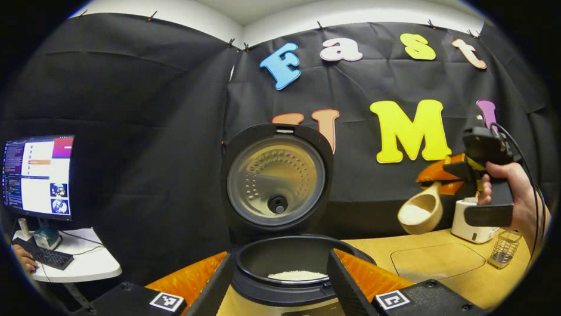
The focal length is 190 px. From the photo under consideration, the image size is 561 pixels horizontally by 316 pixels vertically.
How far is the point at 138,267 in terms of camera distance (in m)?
0.52

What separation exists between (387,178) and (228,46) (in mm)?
1289

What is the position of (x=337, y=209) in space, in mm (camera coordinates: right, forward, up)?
(228, 698, -229)

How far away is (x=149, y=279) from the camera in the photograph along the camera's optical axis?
0.53 m

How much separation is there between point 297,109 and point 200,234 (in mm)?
823

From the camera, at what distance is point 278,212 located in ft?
1.15

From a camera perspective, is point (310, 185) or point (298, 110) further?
point (298, 110)

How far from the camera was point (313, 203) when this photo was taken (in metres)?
0.38

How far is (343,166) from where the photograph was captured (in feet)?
2.38

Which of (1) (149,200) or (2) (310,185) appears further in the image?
(1) (149,200)

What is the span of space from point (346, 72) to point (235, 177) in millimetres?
776

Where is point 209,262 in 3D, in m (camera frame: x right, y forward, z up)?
(-0.054, 0.113, -0.087)

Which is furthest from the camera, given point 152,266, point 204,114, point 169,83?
point 204,114

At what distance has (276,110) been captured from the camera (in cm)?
92.1

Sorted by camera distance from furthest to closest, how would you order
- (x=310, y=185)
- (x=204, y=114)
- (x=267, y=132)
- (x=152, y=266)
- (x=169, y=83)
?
(x=204, y=114)
(x=169, y=83)
(x=152, y=266)
(x=310, y=185)
(x=267, y=132)

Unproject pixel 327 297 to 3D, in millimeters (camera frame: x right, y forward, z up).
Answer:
(52, 149, -172)

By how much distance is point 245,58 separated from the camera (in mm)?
1088

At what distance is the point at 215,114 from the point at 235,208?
31.24 inches

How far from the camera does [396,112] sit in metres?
0.64

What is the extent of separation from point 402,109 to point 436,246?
60.6cm

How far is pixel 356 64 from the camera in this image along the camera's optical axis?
0.75m

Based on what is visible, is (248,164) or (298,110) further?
(298,110)

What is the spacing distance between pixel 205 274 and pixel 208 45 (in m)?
1.27
